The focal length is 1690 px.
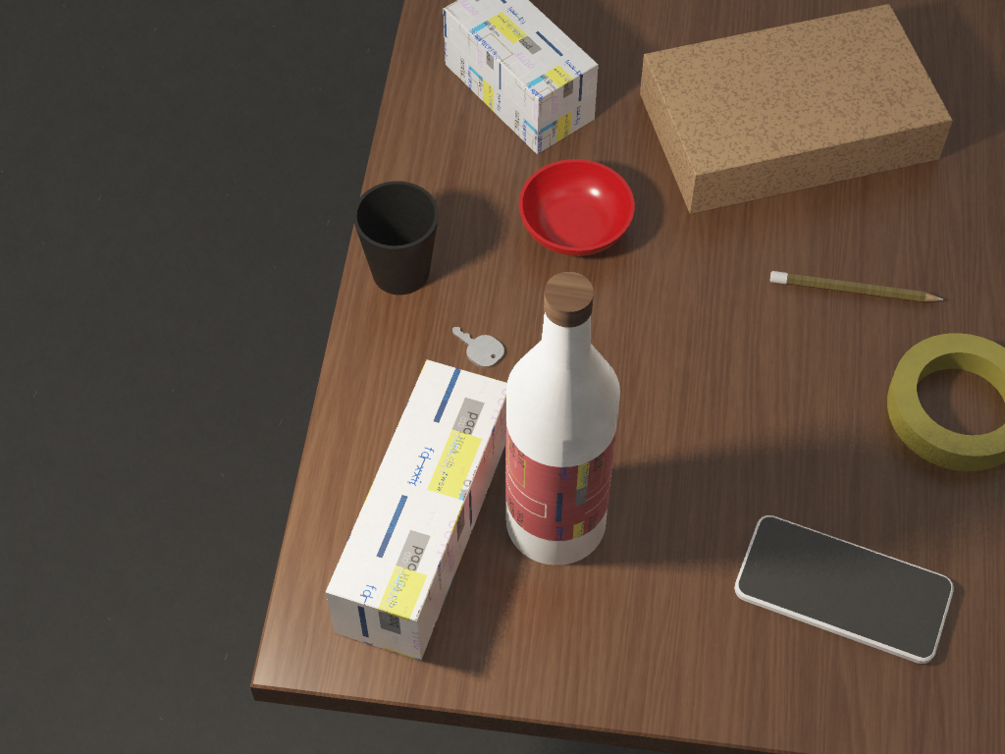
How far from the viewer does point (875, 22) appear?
149.0 centimetres

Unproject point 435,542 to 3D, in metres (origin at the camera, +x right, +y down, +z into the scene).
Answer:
(-0.048, 0.117, 1.197)

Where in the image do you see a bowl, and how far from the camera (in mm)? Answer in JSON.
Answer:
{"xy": [576, 206], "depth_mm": 1442}

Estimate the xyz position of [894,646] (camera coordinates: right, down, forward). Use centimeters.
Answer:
(28.3, 19.5, 122.2)

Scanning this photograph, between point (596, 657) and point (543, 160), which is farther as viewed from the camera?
point (543, 160)

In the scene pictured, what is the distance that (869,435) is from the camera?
1.326 metres

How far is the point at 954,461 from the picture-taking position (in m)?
1.300

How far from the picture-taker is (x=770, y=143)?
1.416 m

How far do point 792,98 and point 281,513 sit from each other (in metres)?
0.886

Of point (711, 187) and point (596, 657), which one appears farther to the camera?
point (711, 187)

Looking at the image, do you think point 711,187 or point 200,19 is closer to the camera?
point 711,187

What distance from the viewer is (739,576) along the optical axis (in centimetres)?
125.2

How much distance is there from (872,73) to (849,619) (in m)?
0.498

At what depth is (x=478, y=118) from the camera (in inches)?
59.06

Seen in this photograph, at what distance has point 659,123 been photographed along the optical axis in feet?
4.834

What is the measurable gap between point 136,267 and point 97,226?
0.091m

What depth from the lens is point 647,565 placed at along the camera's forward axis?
1.266 metres

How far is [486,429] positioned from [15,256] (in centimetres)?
120.2

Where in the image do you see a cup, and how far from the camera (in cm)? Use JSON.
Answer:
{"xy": [397, 225], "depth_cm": 139.7}
